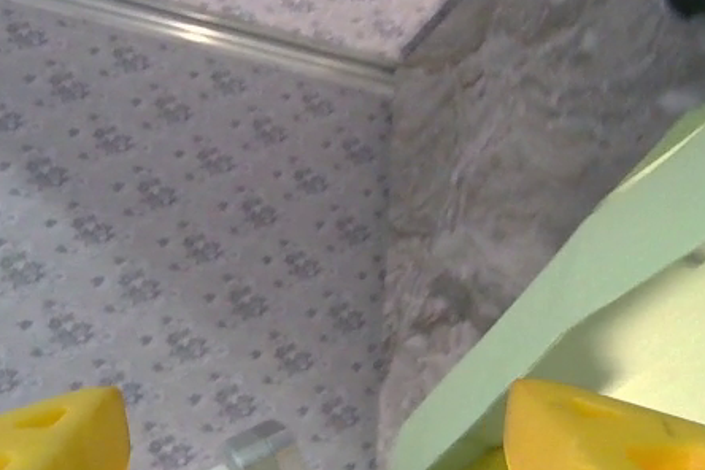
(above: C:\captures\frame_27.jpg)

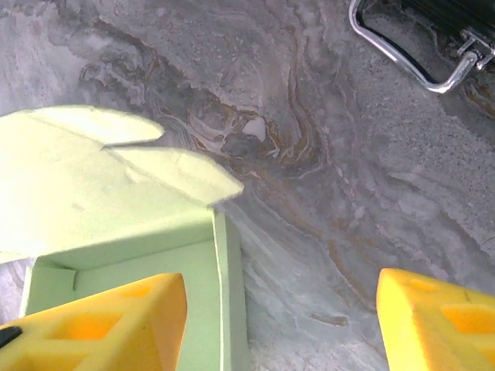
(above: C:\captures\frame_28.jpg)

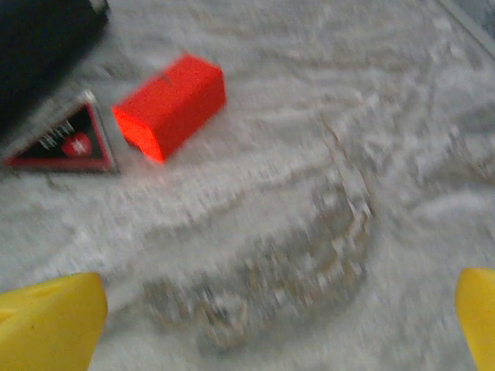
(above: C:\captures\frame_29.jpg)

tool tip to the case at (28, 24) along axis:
5.9in
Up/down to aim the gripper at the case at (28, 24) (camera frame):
Up
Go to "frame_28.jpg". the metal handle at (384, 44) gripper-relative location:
3.0in right, then 1.3in up, then 7.8in forward
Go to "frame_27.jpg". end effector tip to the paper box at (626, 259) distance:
4.1in
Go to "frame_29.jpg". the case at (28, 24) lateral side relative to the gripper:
Left
